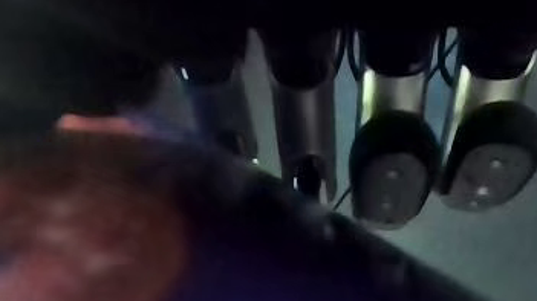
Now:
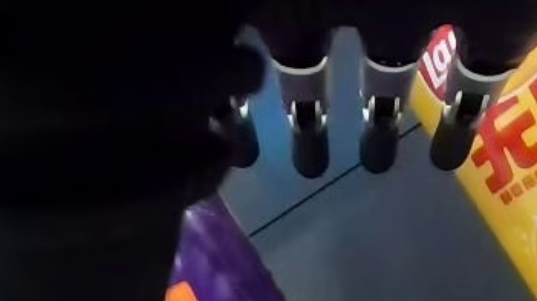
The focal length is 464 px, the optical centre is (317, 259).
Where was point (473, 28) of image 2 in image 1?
on the gripper
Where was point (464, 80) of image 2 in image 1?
on the gripper
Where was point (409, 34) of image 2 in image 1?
on the gripper
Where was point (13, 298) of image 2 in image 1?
on the gripper
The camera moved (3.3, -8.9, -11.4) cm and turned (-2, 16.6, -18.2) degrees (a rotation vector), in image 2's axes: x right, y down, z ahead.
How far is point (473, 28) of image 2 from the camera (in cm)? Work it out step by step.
Match in image 1: it moves with the camera, so can't triangulate
Estimated depth ≈ 8.3 cm
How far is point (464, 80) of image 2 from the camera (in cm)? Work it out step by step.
Match in image 1: it moves with the camera, so can't triangulate
Estimated depth ≈ 11.8 cm
